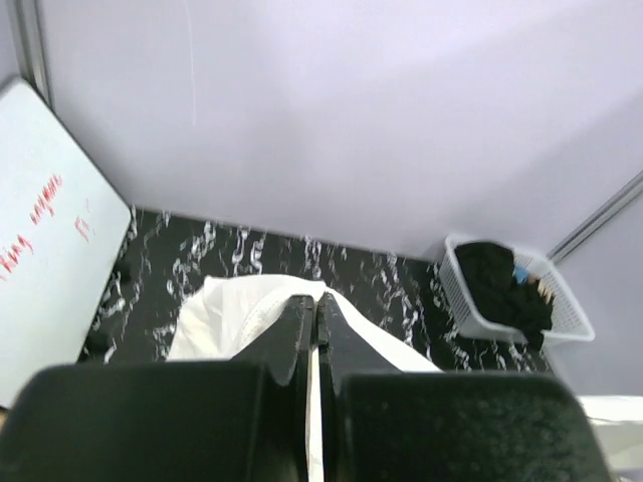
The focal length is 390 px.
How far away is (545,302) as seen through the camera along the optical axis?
0.965 m

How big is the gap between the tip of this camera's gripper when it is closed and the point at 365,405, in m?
0.118

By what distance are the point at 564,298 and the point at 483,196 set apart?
0.366m

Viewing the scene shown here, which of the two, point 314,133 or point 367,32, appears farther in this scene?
point 314,133

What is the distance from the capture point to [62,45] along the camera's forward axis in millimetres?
577

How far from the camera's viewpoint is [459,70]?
657 millimetres

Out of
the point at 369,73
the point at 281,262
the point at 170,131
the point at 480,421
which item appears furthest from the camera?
the point at 281,262

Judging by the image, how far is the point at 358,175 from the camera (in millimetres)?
811

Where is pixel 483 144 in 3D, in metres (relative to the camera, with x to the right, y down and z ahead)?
(0.321, -0.201, 0.778)

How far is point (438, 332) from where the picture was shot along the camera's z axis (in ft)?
2.902

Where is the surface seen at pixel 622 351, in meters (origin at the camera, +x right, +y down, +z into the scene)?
(0.671, 0.240, 0.867)

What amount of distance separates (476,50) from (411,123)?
15.6cm

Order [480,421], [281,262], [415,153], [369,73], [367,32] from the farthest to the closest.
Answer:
1. [281,262]
2. [415,153]
3. [369,73]
4. [367,32]
5. [480,421]

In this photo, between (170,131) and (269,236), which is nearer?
(170,131)

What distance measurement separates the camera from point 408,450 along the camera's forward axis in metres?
0.030

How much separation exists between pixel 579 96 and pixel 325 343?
83.6 centimetres

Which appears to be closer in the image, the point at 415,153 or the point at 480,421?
the point at 480,421

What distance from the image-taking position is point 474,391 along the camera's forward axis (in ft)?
0.107

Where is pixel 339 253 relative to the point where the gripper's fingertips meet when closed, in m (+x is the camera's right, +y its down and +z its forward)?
(0.041, 0.002, 0.797)

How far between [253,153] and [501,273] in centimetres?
68.1

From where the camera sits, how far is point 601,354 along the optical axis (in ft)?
2.978

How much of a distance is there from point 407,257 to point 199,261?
524mm

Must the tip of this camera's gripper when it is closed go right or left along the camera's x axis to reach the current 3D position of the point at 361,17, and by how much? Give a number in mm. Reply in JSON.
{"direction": "right", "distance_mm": 59}

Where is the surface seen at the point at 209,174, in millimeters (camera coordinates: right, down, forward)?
(-226, -140, 778)

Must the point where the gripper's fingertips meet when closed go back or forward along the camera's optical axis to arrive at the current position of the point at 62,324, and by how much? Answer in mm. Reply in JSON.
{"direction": "forward", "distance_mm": 407}

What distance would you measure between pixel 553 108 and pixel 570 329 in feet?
1.771

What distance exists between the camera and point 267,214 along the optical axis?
0.875 meters
